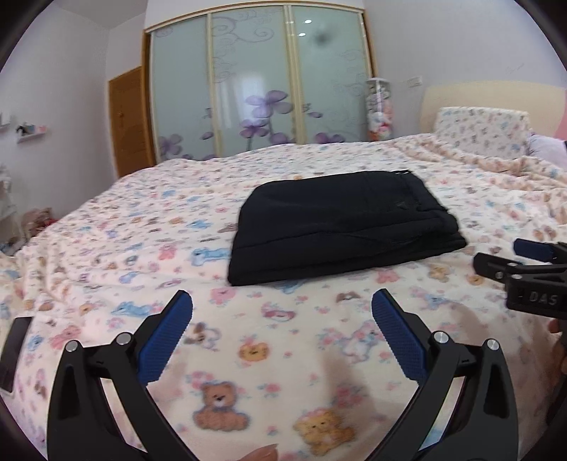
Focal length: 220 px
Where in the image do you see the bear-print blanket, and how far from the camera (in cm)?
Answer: (141, 227), 39.4 cm
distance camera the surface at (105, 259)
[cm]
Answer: 28.5 cm
